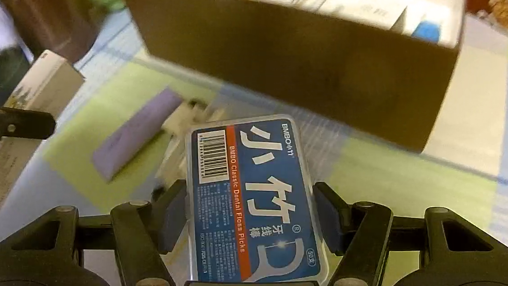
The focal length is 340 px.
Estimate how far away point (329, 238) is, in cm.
10.3
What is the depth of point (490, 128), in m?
0.267
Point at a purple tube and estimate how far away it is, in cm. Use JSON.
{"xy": [137, 139], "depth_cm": 31.4}
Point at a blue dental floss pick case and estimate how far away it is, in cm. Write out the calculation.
Pixel: (252, 193)
Endpoints: (188, 202), (311, 197)
Apparent span = sqrt((311 - 188)^2 + (202 - 197)^2) = 123 px
Real span: about 4.6 cm
Distance = focal length * real span / apparent span = 340 * 4.6 / 123 = 12.7 cm
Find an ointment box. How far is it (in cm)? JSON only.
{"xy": [11, 165], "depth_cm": 19.0}
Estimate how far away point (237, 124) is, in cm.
14.4
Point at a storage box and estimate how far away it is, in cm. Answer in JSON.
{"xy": [296, 61], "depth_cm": 27.4}
